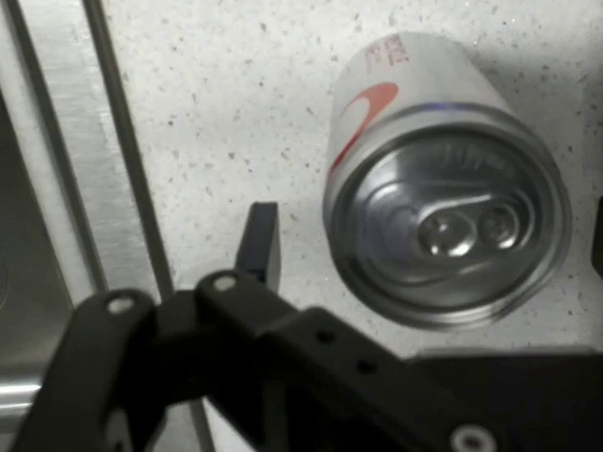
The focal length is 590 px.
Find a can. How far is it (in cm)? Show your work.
Pixel: (448, 212)
Edges: (336, 266), (514, 116)
Apparent span = sqrt((514 - 336)**2 + (266 - 116)**2) = 233 px
Actual span ~ 5.2 cm
Depth = focal length * actual span / apparent span = 590 * 5.2 / 233 = 13.2 cm
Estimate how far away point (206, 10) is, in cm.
21.7
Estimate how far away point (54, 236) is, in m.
0.255
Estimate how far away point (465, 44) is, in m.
0.219
